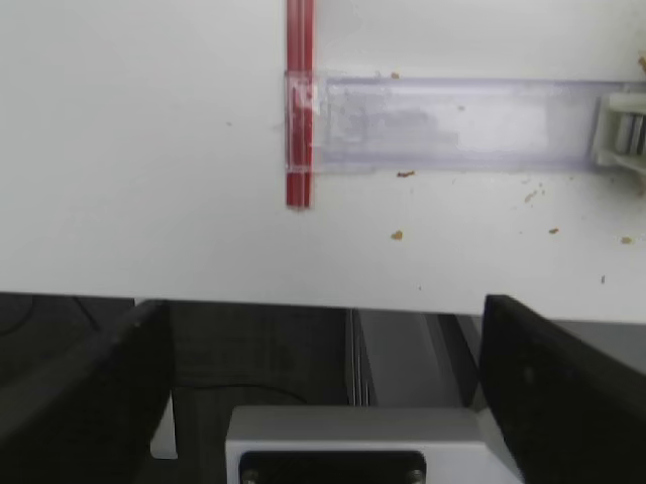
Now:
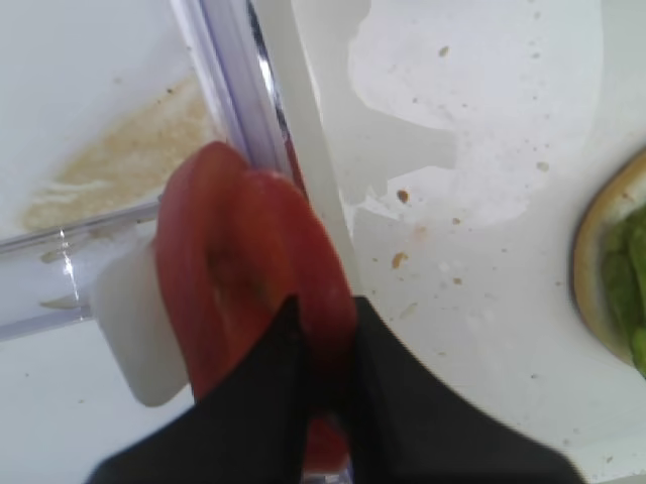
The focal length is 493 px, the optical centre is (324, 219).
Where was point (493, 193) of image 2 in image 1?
out of view
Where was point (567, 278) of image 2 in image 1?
out of view
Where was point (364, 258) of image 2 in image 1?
out of view
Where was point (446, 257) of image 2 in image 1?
out of view
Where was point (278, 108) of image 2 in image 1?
out of view
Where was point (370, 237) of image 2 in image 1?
out of view
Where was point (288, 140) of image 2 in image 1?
out of view
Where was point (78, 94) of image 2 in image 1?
out of view
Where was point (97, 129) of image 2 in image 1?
out of view
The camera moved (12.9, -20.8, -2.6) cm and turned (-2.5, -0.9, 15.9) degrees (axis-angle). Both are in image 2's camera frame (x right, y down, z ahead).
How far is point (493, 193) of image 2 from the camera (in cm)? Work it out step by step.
Match in image 1: out of view, so can't triangulate
Depth ≈ 16.3 cm
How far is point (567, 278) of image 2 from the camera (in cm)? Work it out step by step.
Match in image 1: out of view, so can't triangulate
Depth ≈ 17.5 cm
